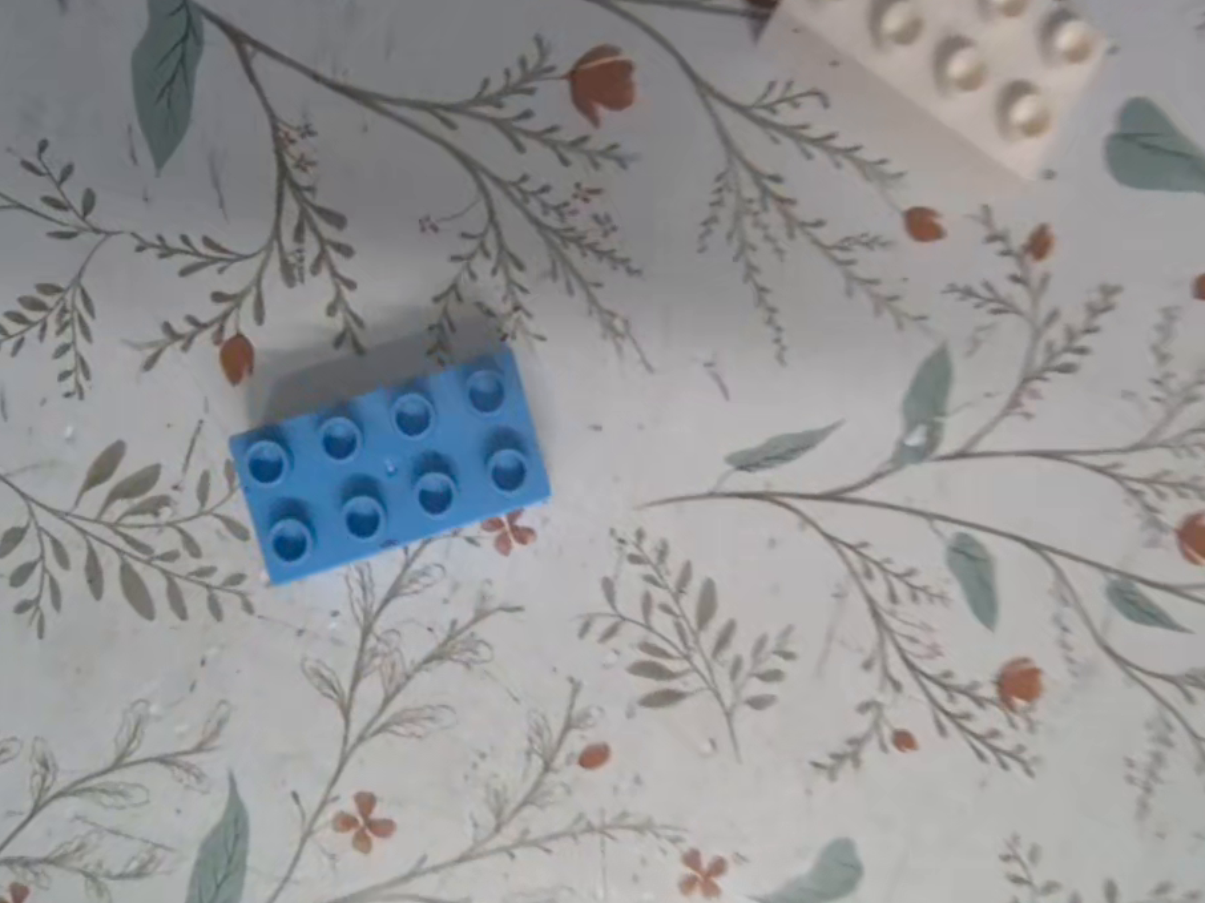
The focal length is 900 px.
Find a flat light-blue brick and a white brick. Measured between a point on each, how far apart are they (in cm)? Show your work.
Flat light-blue brick: at (387, 463), depth ≈ 19.3 cm
White brick: at (938, 23), depth ≈ 18.7 cm
Offset in the image plane ≈ 14.4 cm
Depth offset = 19.3 - 18.7 = 0.6 cm
Straight-line distance = √(offset in the image plane² + depth offset²) = √(14.4² + 0.6²) = 14.4 cm
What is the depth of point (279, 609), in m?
0.214
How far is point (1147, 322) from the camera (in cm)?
21.1
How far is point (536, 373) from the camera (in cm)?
21.1
